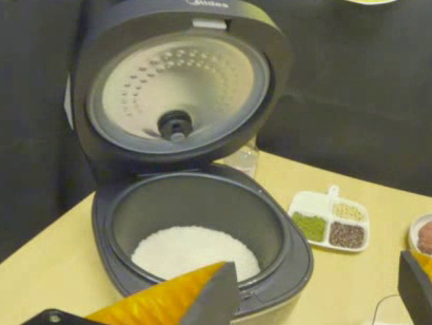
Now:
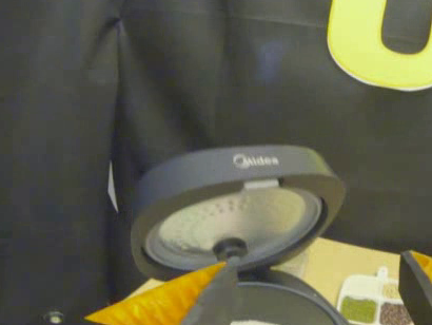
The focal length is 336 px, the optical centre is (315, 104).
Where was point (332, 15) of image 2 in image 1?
out of view
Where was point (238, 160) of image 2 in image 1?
[190, 0]
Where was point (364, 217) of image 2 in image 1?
[316, 131]
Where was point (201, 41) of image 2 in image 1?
out of view
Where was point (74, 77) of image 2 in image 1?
out of view
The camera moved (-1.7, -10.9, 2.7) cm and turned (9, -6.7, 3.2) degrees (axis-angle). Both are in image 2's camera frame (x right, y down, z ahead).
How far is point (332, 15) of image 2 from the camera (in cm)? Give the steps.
Same point in image 1: out of view, so can't triangulate
Estimated depth ≈ 75.8 cm
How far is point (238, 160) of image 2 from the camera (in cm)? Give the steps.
Same point in image 1: (190, 0)
Lens distortion: too large to triangulate
Estimated depth ≈ 26.8 cm
